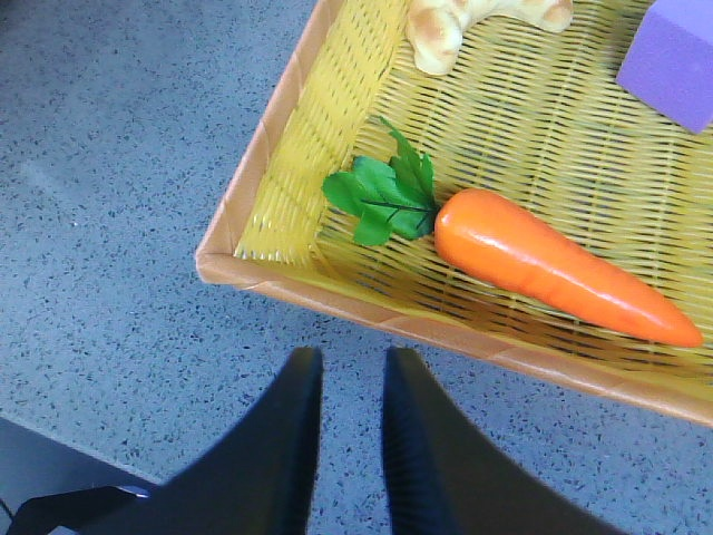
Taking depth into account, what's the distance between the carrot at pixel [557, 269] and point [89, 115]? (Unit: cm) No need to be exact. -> 29 centimetres
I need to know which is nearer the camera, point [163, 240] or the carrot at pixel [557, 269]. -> the carrot at pixel [557, 269]
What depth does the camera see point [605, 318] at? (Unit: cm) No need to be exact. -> 27 centimetres
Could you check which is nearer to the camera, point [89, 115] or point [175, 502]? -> point [175, 502]
